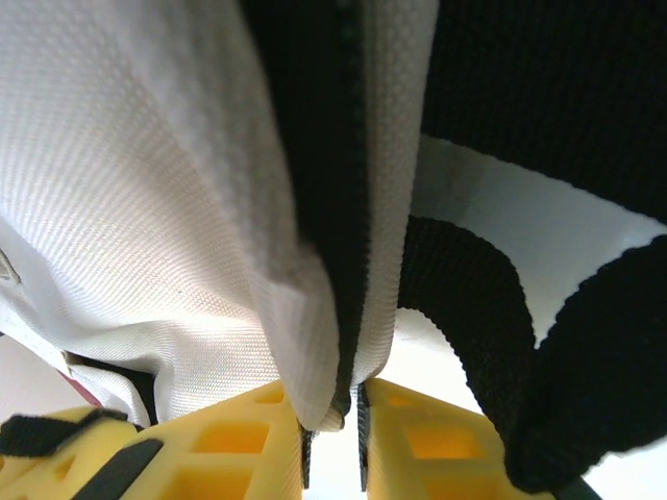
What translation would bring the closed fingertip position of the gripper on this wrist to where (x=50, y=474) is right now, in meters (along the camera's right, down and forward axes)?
(-0.074, 0.025, 0.011)

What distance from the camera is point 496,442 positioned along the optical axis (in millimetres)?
64

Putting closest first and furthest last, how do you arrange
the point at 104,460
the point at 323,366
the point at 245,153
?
the point at 245,153, the point at 323,366, the point at 104,460

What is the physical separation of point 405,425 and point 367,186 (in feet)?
0.135

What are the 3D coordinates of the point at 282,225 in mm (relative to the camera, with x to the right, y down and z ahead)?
(-7, -3, 60)

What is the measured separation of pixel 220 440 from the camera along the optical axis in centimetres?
7.2

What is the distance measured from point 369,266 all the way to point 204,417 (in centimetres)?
3.9

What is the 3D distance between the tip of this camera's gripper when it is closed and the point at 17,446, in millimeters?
89

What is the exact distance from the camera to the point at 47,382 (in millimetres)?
614

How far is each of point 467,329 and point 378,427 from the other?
35 millimetres

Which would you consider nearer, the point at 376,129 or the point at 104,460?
the point at 376,129

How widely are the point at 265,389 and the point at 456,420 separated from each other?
37 millimetres

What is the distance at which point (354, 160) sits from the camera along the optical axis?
0.202ft

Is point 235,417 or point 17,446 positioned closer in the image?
point 235,417

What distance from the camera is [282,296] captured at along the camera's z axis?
0.066 m

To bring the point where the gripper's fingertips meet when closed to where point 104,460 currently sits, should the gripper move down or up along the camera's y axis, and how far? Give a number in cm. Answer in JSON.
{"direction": "down", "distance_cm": 2.3}

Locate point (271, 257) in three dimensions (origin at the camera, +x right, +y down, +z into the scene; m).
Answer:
(-0.009, 0.001, 0.062)

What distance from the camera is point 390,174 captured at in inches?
2.56

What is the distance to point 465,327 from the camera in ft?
0.307

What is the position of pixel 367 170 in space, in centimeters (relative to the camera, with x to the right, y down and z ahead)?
(0.6, -1.2, 6.3)

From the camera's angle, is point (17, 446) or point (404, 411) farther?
point (17, 446)

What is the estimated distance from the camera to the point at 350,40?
2.05 inches

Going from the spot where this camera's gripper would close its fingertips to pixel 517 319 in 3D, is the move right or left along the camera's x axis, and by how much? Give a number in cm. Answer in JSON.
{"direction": "right", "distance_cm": 3.8}

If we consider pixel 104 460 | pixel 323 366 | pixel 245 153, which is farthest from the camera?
pixel 104 460

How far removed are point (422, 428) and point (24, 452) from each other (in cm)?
10.7

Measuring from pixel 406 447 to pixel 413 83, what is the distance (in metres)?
0.055

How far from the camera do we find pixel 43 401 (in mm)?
605
